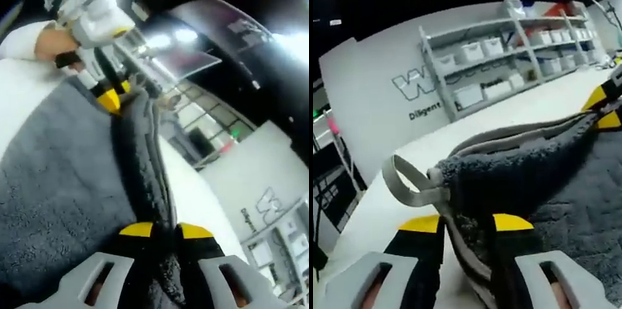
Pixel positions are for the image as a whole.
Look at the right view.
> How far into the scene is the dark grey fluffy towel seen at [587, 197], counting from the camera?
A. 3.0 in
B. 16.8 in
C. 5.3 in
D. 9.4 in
C. 5.3 in
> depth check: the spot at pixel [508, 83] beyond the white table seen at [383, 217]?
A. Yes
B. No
A. Yes
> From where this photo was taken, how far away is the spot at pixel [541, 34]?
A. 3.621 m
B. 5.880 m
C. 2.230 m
C. 2.230 m
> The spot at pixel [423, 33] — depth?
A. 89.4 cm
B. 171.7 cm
B. 171.7 cm
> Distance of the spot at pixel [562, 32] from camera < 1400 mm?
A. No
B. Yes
A. No
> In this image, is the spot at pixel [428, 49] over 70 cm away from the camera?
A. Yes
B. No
A. Yes
